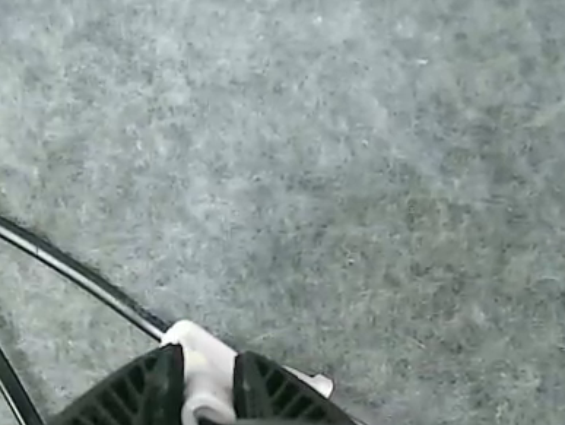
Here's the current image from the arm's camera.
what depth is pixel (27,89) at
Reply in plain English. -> Maybe 0.181 m.
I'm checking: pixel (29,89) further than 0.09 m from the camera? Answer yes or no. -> yes
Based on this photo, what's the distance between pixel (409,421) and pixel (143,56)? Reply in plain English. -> 0.125 m or so.
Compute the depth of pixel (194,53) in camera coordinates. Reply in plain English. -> About 0.185 m from the camera.
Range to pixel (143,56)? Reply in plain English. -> The camera is 0.184 m from pixel (143,56).
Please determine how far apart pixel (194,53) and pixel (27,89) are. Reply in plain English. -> Somewhere around 0.047 m.
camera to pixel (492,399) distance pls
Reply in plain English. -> 0.185 m, roughly.
